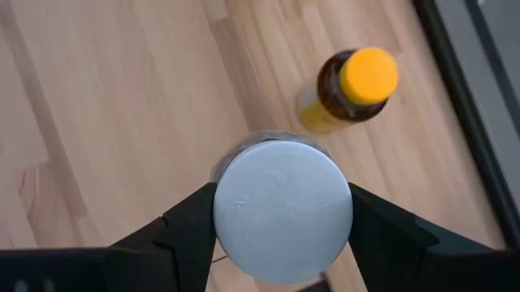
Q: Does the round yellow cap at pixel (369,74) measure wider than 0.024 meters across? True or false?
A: True
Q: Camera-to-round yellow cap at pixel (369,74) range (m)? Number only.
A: 0.22
